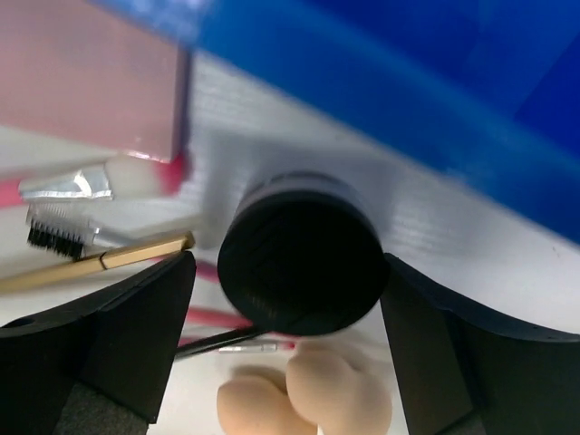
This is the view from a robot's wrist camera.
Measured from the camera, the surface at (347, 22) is 111 millimetres away.
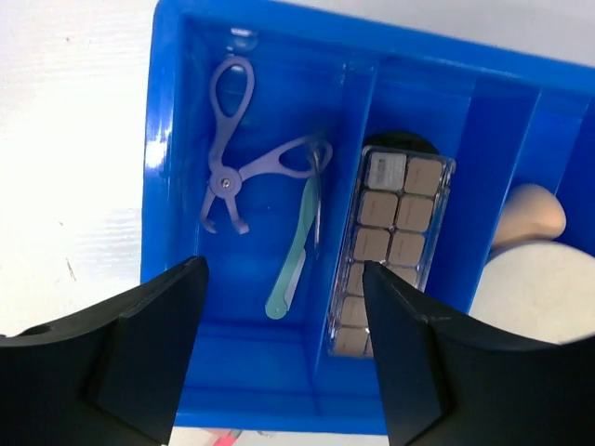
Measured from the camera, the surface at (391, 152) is 194 millimetres away.
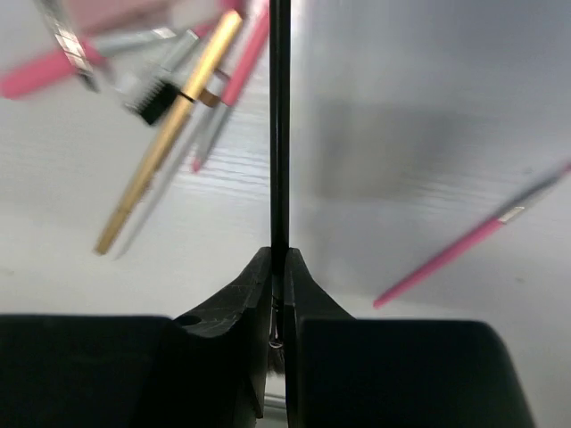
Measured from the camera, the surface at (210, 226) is 190 millimetres away.
